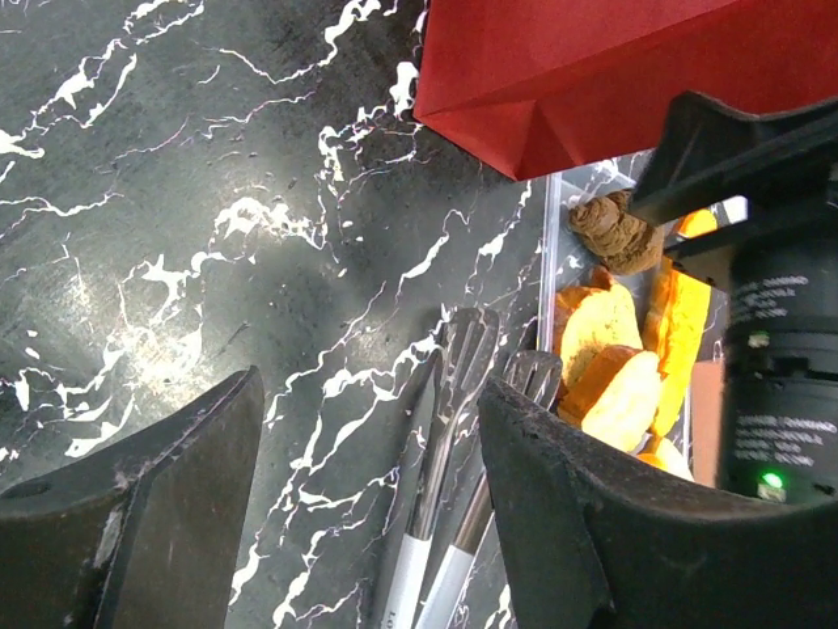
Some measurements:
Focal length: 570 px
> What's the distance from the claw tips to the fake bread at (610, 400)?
roughly 0.305 m
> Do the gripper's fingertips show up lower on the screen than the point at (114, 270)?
yes
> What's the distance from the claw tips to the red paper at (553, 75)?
roughly 0.228 m
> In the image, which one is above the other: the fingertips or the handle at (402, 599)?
the fingertips
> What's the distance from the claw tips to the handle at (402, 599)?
roughly 0.230 m
